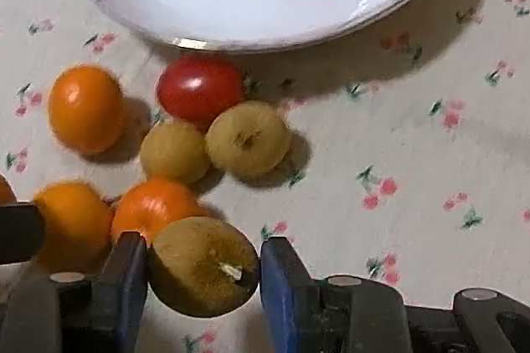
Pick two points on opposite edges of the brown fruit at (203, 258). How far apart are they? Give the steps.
Physical size ≈ 2.4 cm
Edge pixels: (203, 216), (203, 318)
Size in the image = 318 - 216 = 102 px
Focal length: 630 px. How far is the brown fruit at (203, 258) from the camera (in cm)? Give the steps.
Depth = focal length × physical size / size in the image = 630 × 2.4 / 102 = 14.8 cm
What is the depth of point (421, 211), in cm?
21.6
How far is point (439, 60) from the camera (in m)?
0.250
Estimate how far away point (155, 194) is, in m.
0.218
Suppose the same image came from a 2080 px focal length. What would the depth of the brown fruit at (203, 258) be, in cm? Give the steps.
Depth = focal length × physical size / size in the image = 2080 × 2.4 / 102 = 48.9 cm
